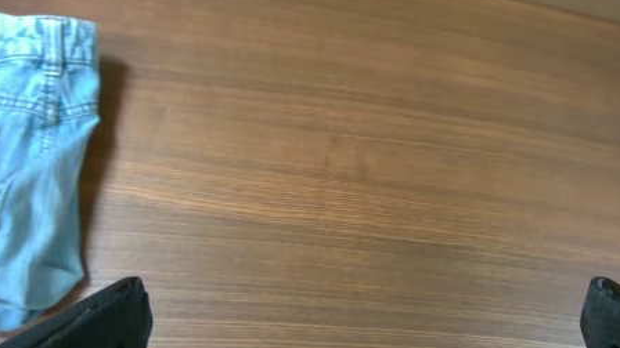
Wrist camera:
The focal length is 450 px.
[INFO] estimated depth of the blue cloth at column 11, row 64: 360 mm.
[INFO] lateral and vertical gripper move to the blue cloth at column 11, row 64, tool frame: Left 291 mm / down 29 mm.
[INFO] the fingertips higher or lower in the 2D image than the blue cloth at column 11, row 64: Lower.
